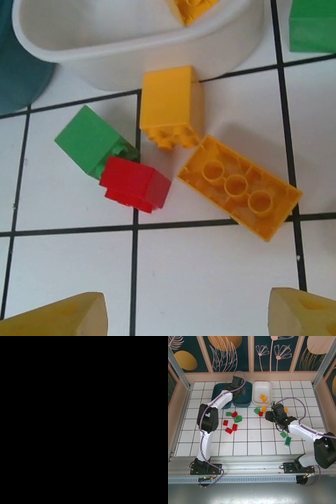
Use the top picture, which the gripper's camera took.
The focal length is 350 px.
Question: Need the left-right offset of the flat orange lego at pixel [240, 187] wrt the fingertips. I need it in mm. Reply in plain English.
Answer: The horizontal offset in the image from the tool tip to the flat orange lego at pixel [240, 187] is 32 mm right.

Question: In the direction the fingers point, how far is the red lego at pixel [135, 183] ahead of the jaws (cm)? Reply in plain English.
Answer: The forward distance from the fingertips along the tool axis to the red lego at pixel [135, 183] is 11.0 cm.

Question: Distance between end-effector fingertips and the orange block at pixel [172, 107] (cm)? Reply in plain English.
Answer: The gap between the jaw tips and the orange block at pixel [172, 107] is about 13.7 cm.

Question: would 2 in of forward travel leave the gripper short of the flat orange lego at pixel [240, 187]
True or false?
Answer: True

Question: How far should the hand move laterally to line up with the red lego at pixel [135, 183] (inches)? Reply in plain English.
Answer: To line the gripper up with the red lego at pixel [135, 183], it needs to move 1.1 in left.

